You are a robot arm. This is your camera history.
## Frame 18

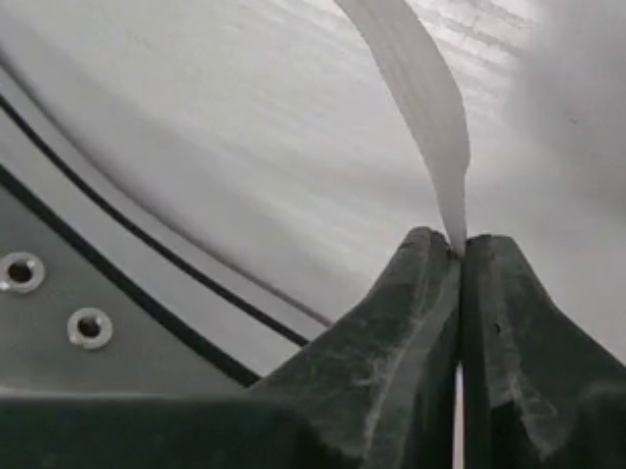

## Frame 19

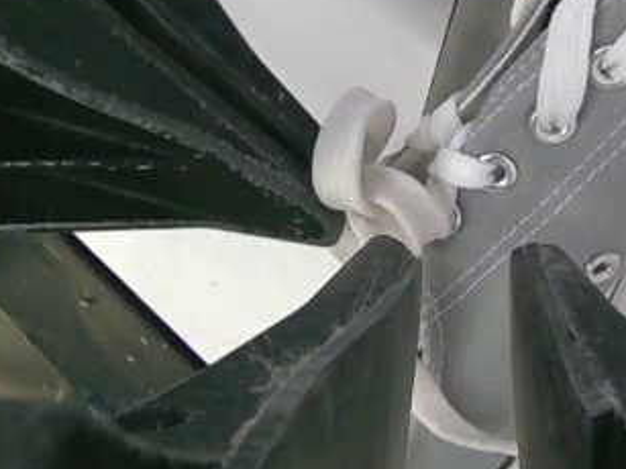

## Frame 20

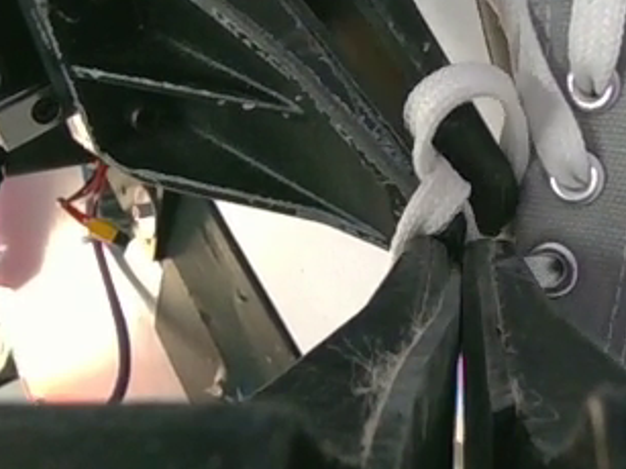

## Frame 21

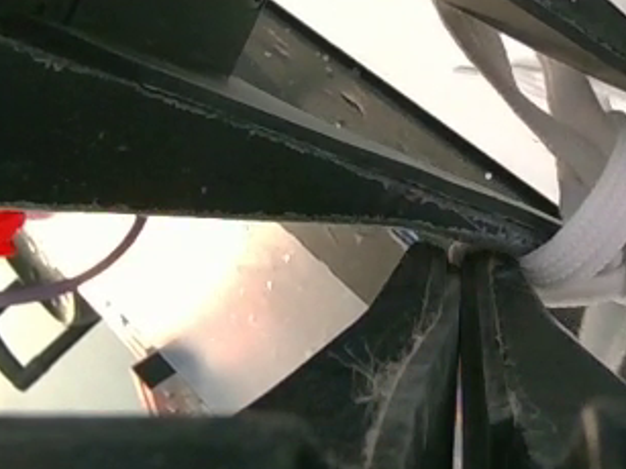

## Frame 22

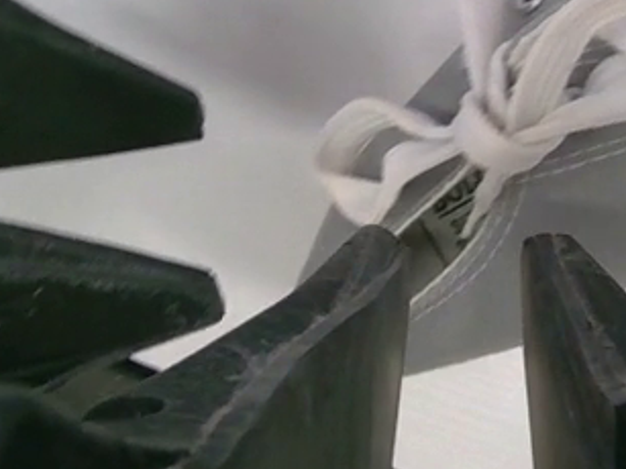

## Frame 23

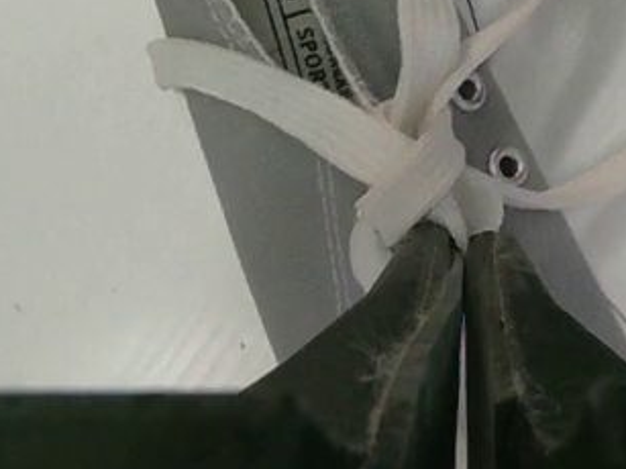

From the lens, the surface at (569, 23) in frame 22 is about 12.9 cm away.
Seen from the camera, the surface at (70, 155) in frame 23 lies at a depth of 24.8 cm.
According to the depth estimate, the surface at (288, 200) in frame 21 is 12.1 cm from the camera.
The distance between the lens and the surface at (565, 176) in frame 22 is 16.5 cm.
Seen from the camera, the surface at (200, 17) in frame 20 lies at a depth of 16.1 cm.
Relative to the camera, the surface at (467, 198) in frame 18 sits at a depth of 18.6 cm.
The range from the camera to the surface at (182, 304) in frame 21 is 70.6 cm.
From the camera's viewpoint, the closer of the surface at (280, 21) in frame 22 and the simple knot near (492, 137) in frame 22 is the simple knot near (492, 137) in frame 22.
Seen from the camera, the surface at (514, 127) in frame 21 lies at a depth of 27.1 cm.
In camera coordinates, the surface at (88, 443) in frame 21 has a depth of 3.6 cm.
